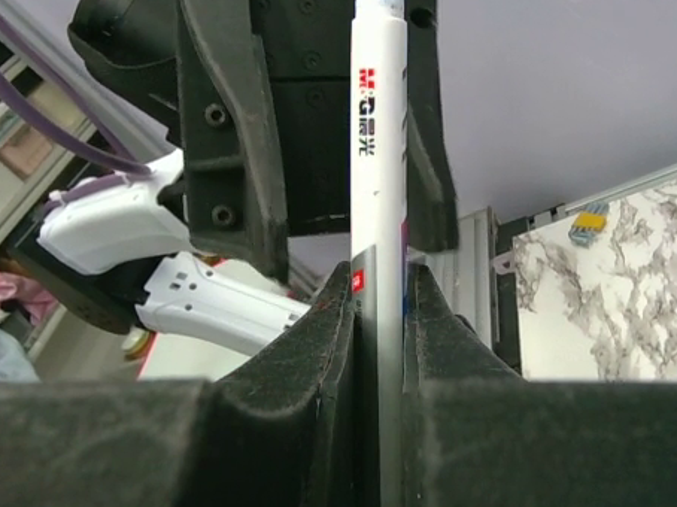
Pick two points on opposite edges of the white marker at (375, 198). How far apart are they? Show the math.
Real size: about 1.1 cm
Endpoints: (351, 198), (406, 198)
Size in pixels = 406 - 351 = 55 px
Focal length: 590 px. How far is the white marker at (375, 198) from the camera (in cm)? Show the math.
Depth = focal length * real size / size in pixels = 590 * 1.1 / 55 = 11.8 cm
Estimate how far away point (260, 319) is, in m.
0.48
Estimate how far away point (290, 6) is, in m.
0.18
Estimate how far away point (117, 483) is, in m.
0.03
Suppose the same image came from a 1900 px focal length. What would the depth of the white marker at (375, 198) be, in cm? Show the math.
Depth = focal length * real size / size in pixels = 1900 * 1.1 / 55 = 38.0 cm
